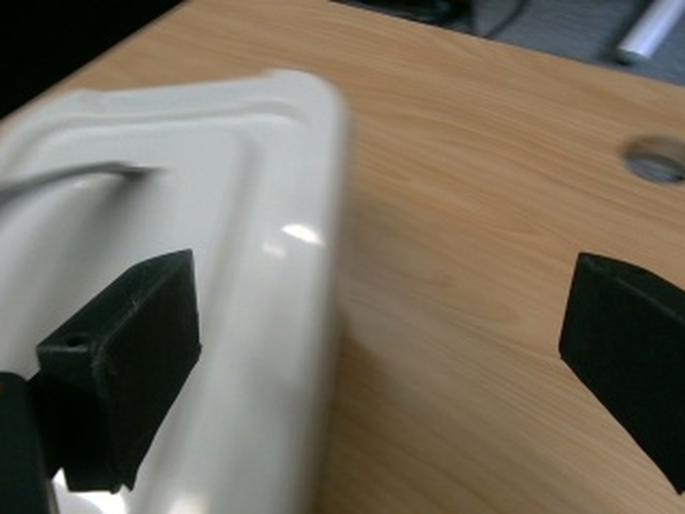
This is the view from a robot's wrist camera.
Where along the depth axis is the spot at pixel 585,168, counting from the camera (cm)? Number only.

32.9

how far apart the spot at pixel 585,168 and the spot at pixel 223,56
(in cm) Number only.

36.5

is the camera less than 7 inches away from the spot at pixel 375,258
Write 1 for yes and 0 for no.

0

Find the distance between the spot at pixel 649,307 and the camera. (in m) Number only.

0.076

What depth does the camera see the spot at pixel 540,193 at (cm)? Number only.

32.0

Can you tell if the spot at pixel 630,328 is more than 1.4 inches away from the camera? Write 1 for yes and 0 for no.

1

